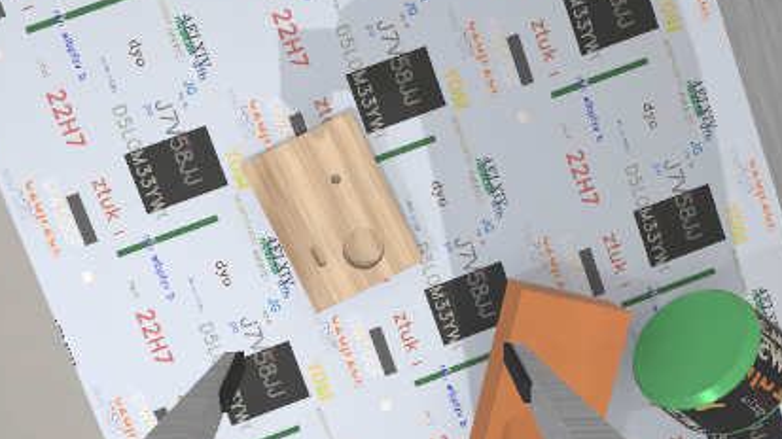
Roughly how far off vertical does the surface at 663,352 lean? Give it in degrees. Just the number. 0
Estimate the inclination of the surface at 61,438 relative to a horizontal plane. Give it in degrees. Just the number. 0
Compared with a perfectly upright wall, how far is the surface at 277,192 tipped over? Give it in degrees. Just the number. 90
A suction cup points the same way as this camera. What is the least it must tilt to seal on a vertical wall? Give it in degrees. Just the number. 81
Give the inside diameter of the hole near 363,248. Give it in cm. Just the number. 2.8
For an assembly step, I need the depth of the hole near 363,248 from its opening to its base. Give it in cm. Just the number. 0.9
